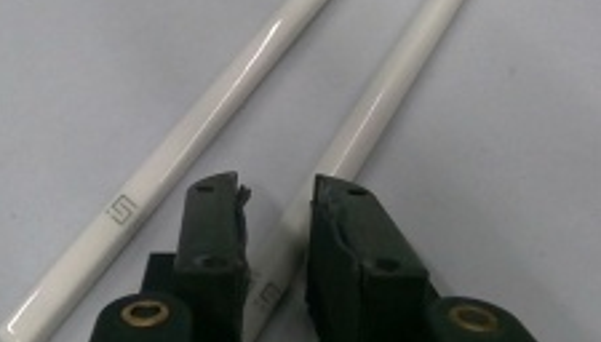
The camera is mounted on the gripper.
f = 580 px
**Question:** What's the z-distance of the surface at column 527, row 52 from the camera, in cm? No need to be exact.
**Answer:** ~13 centimeters

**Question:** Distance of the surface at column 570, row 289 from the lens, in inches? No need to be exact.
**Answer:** ~5 inches

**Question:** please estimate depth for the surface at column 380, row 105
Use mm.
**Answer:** ~125 millimeters

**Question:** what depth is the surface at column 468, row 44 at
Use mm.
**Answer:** ~132 millimeters

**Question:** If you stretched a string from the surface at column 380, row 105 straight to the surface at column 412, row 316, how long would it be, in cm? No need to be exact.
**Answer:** ~6 centimeters

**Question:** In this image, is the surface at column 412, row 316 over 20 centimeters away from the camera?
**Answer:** no

